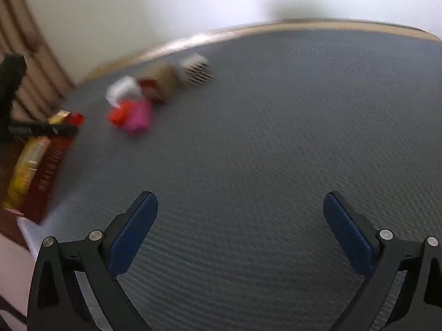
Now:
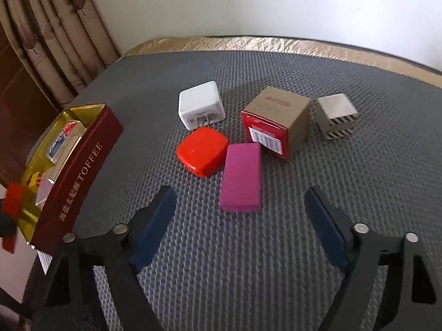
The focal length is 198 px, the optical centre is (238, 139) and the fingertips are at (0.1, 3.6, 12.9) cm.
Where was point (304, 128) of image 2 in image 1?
[170, 78]
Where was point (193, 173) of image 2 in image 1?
[118, 127]
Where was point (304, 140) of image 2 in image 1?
[176, 87]
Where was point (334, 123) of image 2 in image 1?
[191, 71]
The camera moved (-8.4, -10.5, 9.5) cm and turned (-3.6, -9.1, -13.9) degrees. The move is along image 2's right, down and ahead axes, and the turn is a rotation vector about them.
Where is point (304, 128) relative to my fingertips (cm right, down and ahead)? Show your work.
In image 1: (170, 78)
Lens distortion: too large to triangulate
Depth by eye ≈ 17.3 cm
Right of the camera ≈ 6.0 cm
Down from the camera ≈ -1.0 cm
Offset = (right, down, depth) − fingertips = (6.0, -1.0, 17.3) − (0.1, 3.6, 12.9) = (5.9, -4.6, 4.4) cm
If I closed now, would that point be between the fingertips? no
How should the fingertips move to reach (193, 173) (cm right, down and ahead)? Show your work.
In image 1: (118, 127)
Lens distortion: too large to triangulate
Depth by eye ≈ 18.7 cm
Right of the camera ≈ -4.4 cm
Down from the camera ≈ 3.4 cm
Offset = (right, down, depth) − fingertips = (-4.4, 3.4, 18.7) − (0.1, 3.6, 12.9) = (-4.5, -0.2, 5.8) cm
If I closed now, would that point be between the fingertips? no
